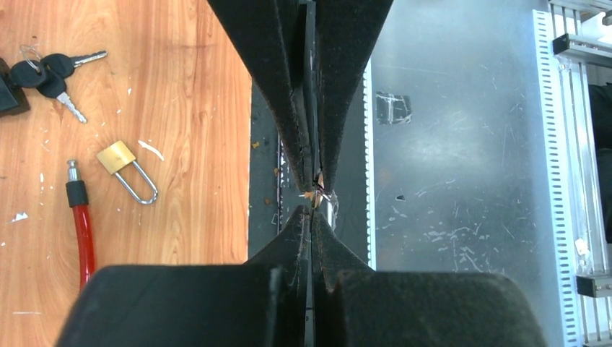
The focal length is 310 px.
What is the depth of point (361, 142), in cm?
42.8
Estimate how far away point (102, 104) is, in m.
0.34
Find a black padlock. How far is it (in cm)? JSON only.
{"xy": [18, 108], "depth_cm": 30.4}
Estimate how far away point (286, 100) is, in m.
0.08
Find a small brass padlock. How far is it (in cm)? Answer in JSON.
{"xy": [115, 157], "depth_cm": 32.7}
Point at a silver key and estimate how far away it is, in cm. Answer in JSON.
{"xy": [62, 97], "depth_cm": 32.5}
